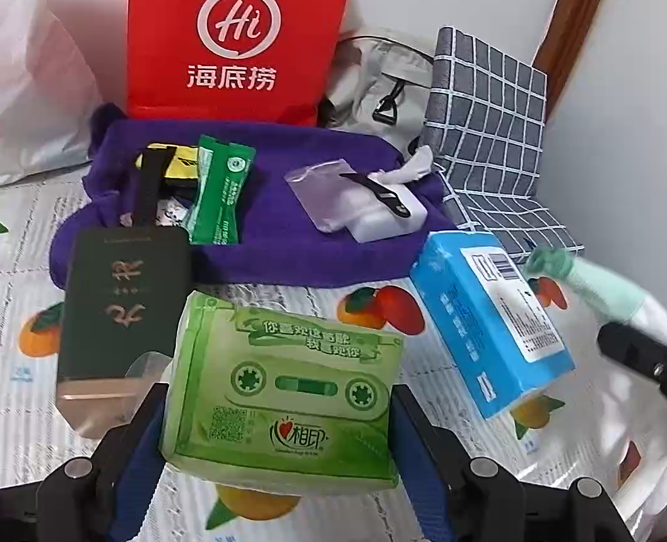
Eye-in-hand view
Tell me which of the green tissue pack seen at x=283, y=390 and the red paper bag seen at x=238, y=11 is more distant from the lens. red paper bag
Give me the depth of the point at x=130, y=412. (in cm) 17
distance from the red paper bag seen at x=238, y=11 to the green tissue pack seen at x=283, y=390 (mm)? 377
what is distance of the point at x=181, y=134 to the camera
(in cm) 38
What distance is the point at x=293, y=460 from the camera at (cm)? 10
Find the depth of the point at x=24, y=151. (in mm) 272
